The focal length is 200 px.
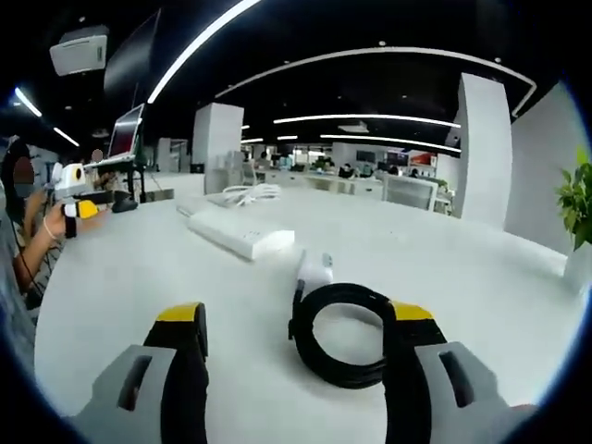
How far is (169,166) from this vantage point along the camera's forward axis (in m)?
4.977

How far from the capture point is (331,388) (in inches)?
3.84

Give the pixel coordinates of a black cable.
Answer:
(340,335)

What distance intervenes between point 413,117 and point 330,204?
4579 mm

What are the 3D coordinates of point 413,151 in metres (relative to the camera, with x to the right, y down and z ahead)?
(3.475, -2.083, 4.707)

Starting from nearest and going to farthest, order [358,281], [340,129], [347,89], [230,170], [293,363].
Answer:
[293,363], [358,281], [347,89], [230,170], [340,129]

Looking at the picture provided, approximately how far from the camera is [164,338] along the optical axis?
0.067 m

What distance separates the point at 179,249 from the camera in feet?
0.929

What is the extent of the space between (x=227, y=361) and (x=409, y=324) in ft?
0.417

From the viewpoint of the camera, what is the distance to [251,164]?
3.647 m

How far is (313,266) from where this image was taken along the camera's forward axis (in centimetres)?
18.0

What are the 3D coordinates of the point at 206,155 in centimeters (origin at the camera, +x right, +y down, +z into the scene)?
(-223.7, -170.8, 448.3)

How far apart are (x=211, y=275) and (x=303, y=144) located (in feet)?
19.669

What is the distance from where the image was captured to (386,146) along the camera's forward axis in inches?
200.30

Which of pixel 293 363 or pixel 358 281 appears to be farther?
pixel 358 281

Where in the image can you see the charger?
(314,269)

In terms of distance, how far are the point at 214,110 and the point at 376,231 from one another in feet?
17.520

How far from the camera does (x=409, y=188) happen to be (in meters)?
1.327

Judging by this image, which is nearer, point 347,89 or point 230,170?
point 347,89
